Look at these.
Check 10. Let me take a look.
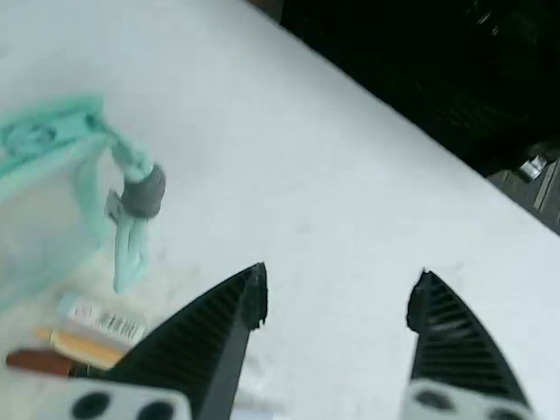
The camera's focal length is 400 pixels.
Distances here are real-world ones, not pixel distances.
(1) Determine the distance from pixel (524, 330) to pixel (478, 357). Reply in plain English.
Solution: Looks like 34.0 cm.
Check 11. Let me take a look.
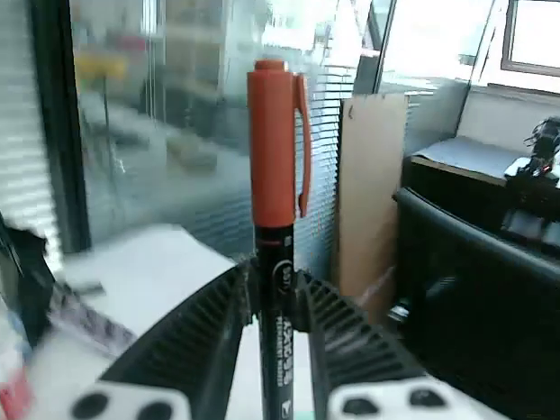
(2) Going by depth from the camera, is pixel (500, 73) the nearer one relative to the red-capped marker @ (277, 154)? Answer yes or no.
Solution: No
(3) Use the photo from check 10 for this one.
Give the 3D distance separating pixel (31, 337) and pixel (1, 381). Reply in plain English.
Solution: Roughly 3.1 cm in a straight line.
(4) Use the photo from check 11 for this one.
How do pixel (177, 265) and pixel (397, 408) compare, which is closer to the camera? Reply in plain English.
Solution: pixel (397, 408)
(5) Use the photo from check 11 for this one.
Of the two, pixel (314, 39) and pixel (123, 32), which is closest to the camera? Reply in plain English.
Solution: Pixel (123, 32).
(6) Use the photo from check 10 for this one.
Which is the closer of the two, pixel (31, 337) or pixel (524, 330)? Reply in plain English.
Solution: Pixel (31, 337), I think.
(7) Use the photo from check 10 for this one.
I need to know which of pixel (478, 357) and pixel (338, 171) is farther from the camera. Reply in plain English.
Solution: Pixel (338, 171), by depth.
